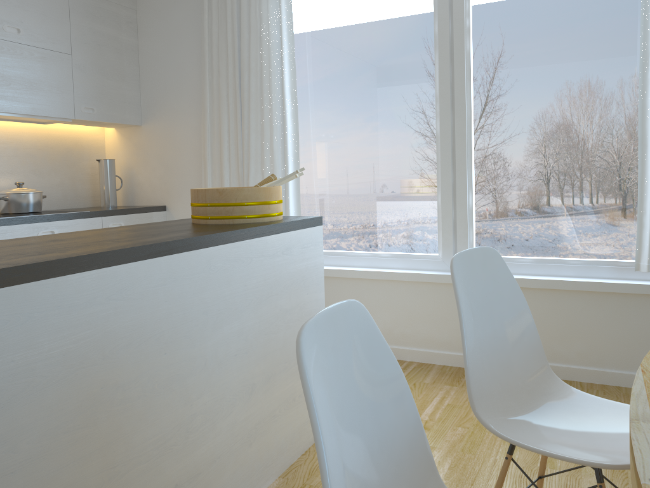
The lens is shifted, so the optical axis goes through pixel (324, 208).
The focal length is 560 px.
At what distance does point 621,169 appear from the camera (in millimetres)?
2923

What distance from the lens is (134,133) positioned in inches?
168

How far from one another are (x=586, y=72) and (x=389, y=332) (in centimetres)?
184

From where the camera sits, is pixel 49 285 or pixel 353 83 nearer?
pixel 49 285

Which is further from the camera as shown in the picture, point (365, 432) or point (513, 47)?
point (513, 47)

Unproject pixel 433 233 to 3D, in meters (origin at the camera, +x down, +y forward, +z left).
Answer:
(0.15, 3.38, -0.65)

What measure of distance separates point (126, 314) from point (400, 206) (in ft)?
7.43

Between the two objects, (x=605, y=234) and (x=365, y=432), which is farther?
(x=605, y=234)

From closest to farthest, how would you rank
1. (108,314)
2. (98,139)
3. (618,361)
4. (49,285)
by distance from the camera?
(49,285), (108,314), (618,361), (98,139)

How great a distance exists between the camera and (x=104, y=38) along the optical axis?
12.8ft

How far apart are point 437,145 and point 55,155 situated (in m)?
2.67

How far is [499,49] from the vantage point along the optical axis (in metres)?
3.15

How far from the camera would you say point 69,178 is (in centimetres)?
410

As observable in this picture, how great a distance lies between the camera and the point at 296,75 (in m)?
3.60

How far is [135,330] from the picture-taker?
1462 millimetres

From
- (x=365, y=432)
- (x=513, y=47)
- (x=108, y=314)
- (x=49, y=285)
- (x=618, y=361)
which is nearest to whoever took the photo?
(x=365, y=432)

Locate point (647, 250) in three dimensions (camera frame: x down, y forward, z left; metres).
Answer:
(0.20, 2.73, -1.56)

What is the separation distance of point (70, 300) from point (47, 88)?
8.77 feet

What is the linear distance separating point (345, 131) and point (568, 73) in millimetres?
1329

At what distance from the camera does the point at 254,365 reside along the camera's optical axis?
1967 millimetres

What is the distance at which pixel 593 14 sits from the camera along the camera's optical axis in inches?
116

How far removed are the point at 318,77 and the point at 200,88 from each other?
2.94 ft

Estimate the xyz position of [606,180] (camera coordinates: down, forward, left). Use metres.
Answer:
(-0.15, 2.96, -1.48)
